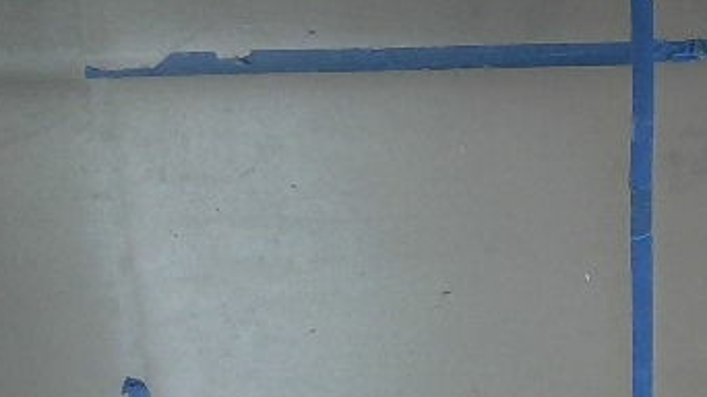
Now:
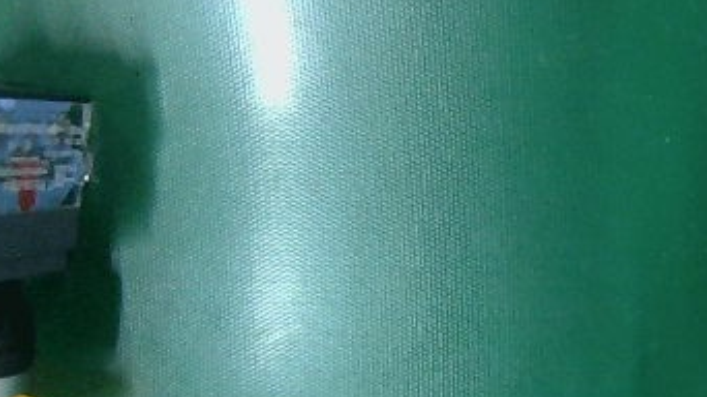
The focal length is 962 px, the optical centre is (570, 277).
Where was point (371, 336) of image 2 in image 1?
out of view
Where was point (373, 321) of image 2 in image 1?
out of view
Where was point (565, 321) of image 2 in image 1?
out of view
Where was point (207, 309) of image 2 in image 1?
out of view
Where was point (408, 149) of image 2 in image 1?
out of view
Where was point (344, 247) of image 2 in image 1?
out of view
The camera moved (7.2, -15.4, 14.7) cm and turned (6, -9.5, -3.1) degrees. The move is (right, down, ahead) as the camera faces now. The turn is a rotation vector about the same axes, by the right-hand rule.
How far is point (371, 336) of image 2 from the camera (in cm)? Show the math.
Same point in image 1: out of view, so can't triangulate
Estimated depth: about 20.6 cm
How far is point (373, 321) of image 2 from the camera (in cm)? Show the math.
Same point in image 1: out of view, so can't triangulate
Estimated depth: about 20.6 cm
